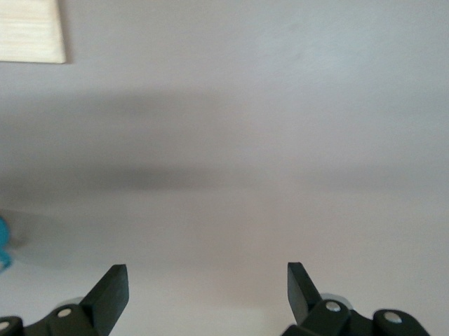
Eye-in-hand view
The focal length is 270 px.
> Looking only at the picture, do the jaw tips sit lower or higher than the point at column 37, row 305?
higher
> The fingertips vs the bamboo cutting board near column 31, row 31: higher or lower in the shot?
lower
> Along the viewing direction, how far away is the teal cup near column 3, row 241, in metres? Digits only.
0.392
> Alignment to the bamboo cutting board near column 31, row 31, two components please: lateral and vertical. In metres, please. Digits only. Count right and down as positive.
(-0.212, -0.201)
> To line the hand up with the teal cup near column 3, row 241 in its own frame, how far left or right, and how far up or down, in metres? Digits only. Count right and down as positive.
(-0.312, 0.072)
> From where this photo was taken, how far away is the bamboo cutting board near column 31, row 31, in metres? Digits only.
0.311
